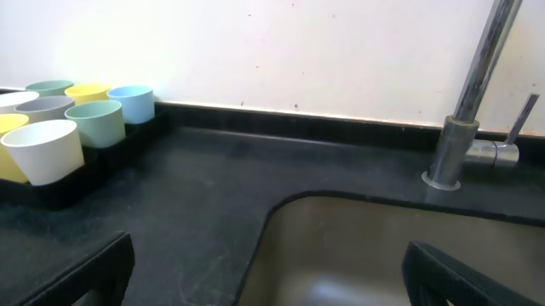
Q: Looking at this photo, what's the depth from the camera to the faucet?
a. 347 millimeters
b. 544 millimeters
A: a. 347 millimeters
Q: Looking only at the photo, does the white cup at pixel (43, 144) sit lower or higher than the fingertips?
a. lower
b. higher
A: b. higher
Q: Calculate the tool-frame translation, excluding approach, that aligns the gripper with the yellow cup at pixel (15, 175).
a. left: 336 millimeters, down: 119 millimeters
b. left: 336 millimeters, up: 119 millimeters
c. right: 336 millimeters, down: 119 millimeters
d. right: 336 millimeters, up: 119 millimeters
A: a. left: 336 millimeters, down: 119 millimeters
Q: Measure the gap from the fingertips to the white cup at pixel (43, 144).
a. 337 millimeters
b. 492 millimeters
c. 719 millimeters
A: a. 337 millimeters
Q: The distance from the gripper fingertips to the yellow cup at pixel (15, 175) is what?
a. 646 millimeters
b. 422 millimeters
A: b. 422 millimeters
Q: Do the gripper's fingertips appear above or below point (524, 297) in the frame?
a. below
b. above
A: b. above
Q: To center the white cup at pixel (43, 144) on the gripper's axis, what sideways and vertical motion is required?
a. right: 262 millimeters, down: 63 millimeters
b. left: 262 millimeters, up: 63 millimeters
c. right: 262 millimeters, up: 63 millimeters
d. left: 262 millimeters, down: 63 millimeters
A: d. left: 262 millimeters, down: 63 millimeters
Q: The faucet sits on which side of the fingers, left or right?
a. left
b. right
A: b. right
